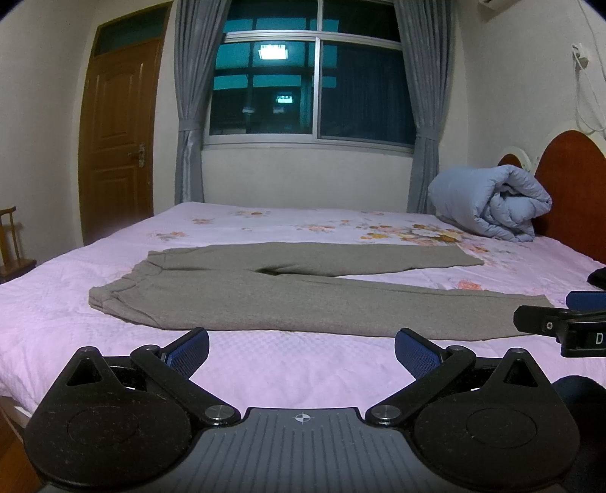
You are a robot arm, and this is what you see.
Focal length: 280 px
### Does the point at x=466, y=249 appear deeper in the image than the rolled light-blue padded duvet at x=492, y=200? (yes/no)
no

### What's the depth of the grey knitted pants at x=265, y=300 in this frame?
Maybe 43.6 cm.

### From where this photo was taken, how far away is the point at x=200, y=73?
About 157.0 cm from the camera.

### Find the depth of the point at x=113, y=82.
Approximately 161.7 cm.

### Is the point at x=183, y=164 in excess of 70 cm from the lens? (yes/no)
yes

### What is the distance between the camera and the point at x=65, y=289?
41.5 cm, roughly.

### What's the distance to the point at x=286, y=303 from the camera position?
Around 43.3 cm.

